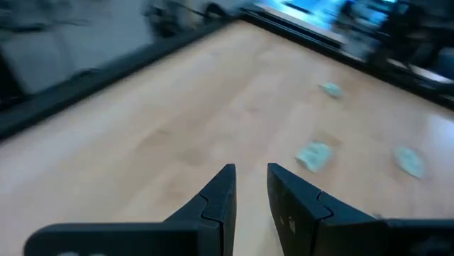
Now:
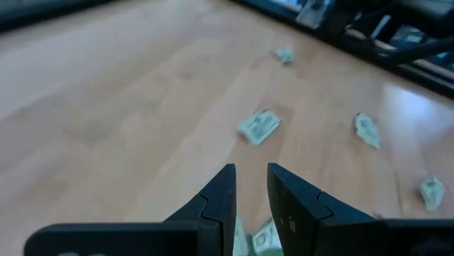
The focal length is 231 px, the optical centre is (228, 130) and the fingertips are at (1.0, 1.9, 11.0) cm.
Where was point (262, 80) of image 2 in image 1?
[313, 113]
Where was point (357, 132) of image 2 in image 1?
[401, 163]
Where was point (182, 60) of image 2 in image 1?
[248, 96]
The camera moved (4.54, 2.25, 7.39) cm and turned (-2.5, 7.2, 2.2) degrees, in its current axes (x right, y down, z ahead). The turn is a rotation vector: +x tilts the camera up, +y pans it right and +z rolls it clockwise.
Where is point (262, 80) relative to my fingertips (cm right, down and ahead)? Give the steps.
Match in image 1: (313, 113)
Lens distortion: small
Without the rotation = (313, 113) rotated by (2.5, -7.2, -2.2) degrees = (281, 101)
Shift in y = 101 − 80 = 21 px
Pixels from centre = 101 − 130 = -29 px
Depth = (focal length × move down − pixels from centre × move ahead) ÷ shift = (231 × 2.25 − (-29) × 7.39) ÷ 21 = (519.75 − (-214.31)) ÷ 21 = 734.06 ÷ 21 = 35.0 cm
Right of the camera = (x − centre x) × depth ÷ focal length = (262 − 228) × 35.0 ÷ 231 = 5.2 cm
Down from the camera = (y − centre y) × depth ÷ focal length = (80 − 130) × 35.0 ÷ 231 = -7.6 cm
Offset = (right, down, depth) − fingertips = (5.2, -7.6, 35.0) − (1.0, 1.9, 11.0) = (4.2, -9.5, 24.0) cm
Would the fingertips close on that exact spot? no
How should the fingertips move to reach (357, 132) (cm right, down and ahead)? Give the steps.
Match in image 1: (401, 163)
Lens distortion: small
Without the rotation = (401, 163) rotated by (2.5, -7.2, -2.2) degrees = (360, 145)
Shift in y = 145 − 132 = 13 px
Pixels from centre = 145 − 130 = 15 px
Depth = (focal length × move down − pixels from centre × move ahead) ÷ shift = (231 × 2.25 − 15 × 7.39) ÷ 13 = (519.75 − 110.85) ÷ 13 = 408.9 ÷ 13 = 31.5 cm
Right of the camera ≈ 17.8 cm
Down from the camera ≈ 0.3 cm
Offset = (right, down, depth) − fingertips = (17.8, 0.3, 31.5) − (1.0, 1.9, 11.0) = (16.8, -1.6, 20.5) cm
Would the fingertips close on that exact spot? no
